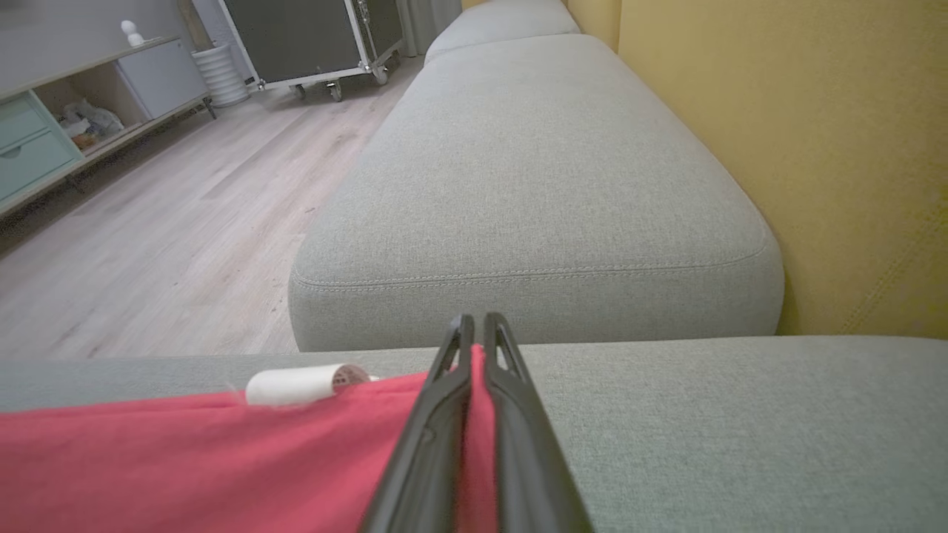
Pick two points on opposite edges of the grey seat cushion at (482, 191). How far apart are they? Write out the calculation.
Actual span ≈ 49.7 cm
Endpoints: (333, 196), (735, 183)
Span in pixels = √((735 − 333)² + (196 − 183)²) = 402 px
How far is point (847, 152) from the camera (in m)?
0.302
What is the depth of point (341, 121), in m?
1.912
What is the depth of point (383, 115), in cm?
189.4
